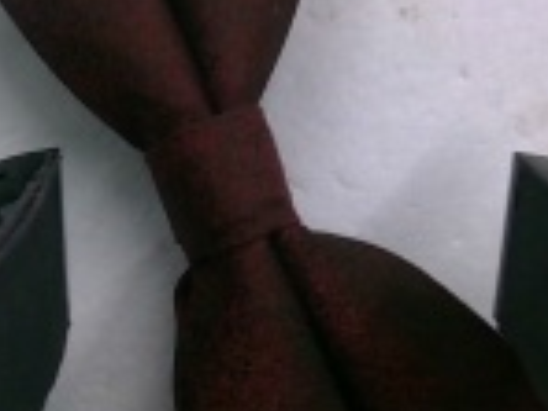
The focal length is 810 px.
[request] Pixel (442, 172) closer than 20 centimetres to the lens?
A) No B) Yes
[reply] B)
[request] Depth estimate for pixel (38, 83), please.
A) 18 centimetres B) 12 centimetres C) 28 centimetres
[reply] B)
[request] Depth estimate for pixel (42, 231), please.
A) 2 centimetres B) 5 centimetres C) 3 centimetres D) 9 centimetres
[reply] D)
[request] farther from camera: pixel (246, 83) than pixel (509, 42)?
A) Yes B) No
[reply] B)
[request] Pixel (142, 53) or pixel (16, 249): which one is farther away from the camera?
A) pixel (16, 249) B) pixel (142, 53)
[reply] B)
[request] How far do you reckon pixel (16, 249) is from pixel (246, 83)? A rough figure will do.
[reply] 4 centimetres
[request] what's the real distance pixel (509, 42) to pixel (38, 83)
A) 13 centimetres B) 35 centimetres C) 21 centimetres D) 8 centimetres
[reply] D)
